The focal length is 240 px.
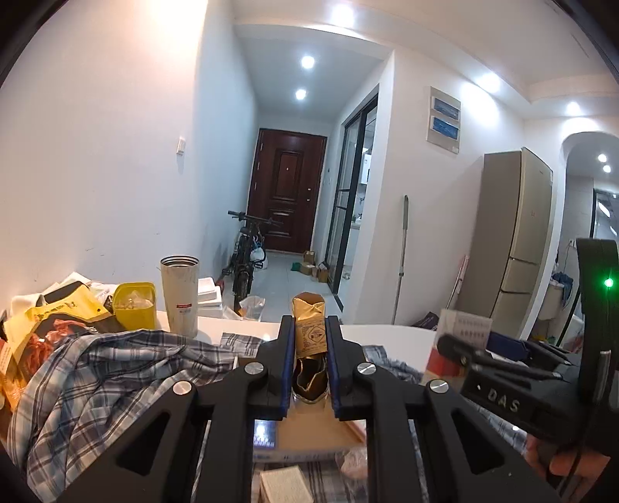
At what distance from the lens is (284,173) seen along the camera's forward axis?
154.61 inches

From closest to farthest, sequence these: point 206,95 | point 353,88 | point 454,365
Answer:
point 454,365 < point 206,95 < point 353,88

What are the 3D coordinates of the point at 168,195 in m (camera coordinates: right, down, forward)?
(-0.756, -0.350, 1.075)

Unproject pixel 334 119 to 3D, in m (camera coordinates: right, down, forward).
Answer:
(0.419, -2.349, 3.431)

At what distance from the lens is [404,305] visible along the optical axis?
5.690 feet

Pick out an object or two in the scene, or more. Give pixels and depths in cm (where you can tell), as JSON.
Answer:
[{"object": "metal tumbler", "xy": [180, 294], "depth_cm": 40.8}, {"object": "cardboard box", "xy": [313, 433], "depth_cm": 27.6}, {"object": "small beige box", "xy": [284, 486]}, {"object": "yellow container", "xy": [135, 304]}, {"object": "snack bag", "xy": [50, 329]}, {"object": "plaid shirt", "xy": [116, 372]}]

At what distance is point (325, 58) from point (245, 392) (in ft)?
8.150

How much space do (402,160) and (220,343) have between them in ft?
5.127

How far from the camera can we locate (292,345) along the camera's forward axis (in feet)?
0.310

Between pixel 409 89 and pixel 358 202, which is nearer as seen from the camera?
pixel 409 89

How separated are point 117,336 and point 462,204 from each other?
2090 mm

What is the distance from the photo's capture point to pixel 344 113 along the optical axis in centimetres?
279.2

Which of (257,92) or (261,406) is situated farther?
(257,92)

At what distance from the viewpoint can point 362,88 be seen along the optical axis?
2.015 metres

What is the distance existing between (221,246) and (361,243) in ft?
5.111

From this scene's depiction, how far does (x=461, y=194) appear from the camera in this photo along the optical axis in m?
1.560

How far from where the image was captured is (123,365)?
25.8 centimetres

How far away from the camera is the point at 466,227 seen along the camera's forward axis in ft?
5.381
